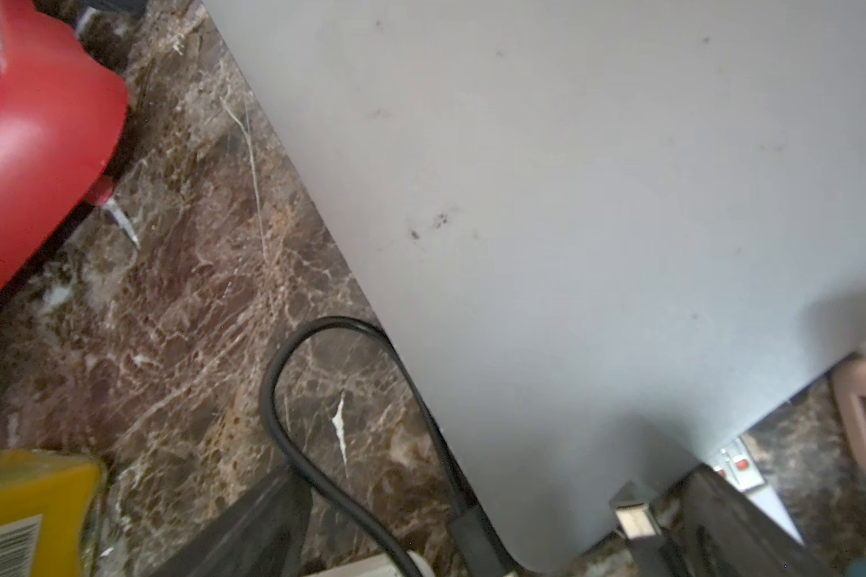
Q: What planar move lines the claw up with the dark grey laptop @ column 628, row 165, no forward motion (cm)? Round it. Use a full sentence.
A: Along its own axes, the gripper should go toward the dark grey laptop @ column 628, row 165 by 4 centimeters to the right and 7 centimeters up.
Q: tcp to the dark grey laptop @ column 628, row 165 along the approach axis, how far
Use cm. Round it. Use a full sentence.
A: The fingertips would draw even with the dark grey laptop @ column 628, row 165 after a forward move of 4 centimeters.
